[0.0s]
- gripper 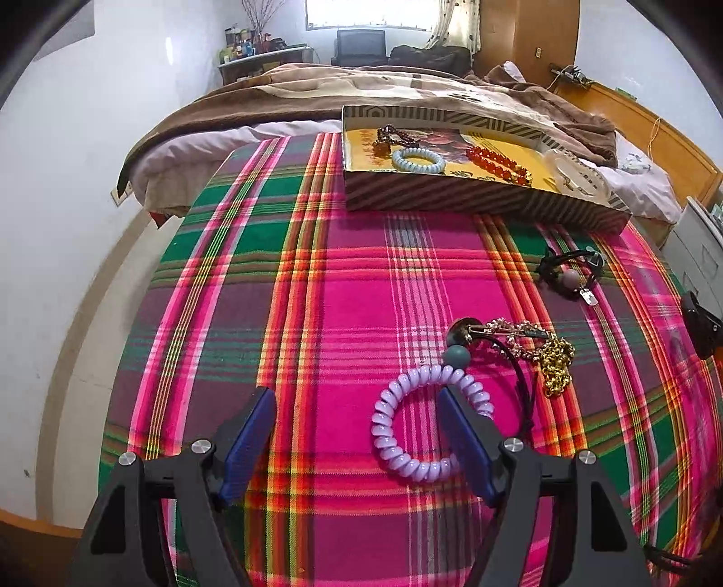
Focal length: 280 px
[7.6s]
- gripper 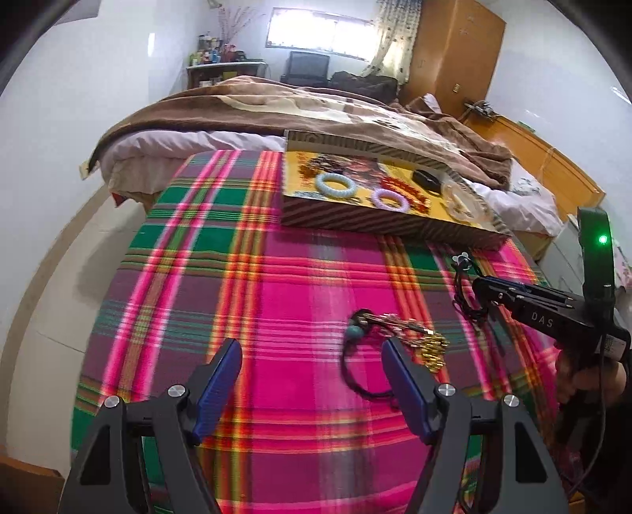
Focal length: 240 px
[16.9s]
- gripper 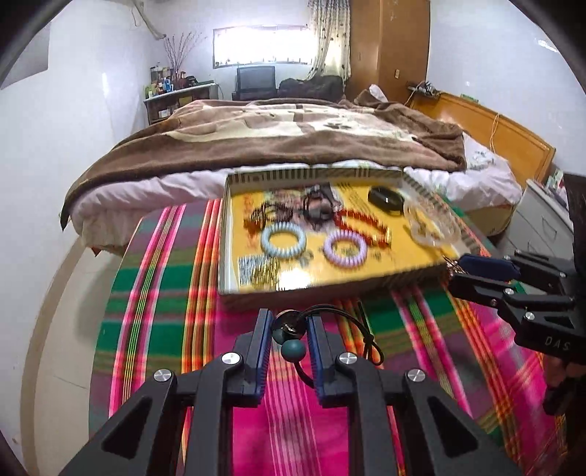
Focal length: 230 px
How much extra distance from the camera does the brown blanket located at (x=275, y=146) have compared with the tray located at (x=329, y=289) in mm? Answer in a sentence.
The extra depth of the brown blanket located at (x=275, y=146) over the tray located at (x=329, y=289) is 481 millimetres.

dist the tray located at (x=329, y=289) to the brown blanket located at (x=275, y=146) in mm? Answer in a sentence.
In the real scene, the tray located at (x=329, y=289) and the brown blanket located at (x=275, y=146) are separated by 594 millimetres, point to point.

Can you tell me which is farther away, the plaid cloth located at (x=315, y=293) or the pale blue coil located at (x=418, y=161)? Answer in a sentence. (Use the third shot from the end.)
Of the plaid cloth located at (x=315, y=293) and the pale blue coil located at (x=418, y=161), the one farther from the camera is the pale blue coil.

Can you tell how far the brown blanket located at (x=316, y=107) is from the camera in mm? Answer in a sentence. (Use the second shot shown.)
Relative to the camera, the brown blanket located at (x=316, y=107) sits at a depth of 850 millimetres.

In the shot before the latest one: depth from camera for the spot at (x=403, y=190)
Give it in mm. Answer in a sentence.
Looking through the camera, the spot at (x=403, y=190) is about 335 millimetres away.

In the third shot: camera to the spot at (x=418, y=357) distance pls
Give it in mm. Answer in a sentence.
Measured from the camera, the spot at (x=418, y=357) is 164 millimetres away.

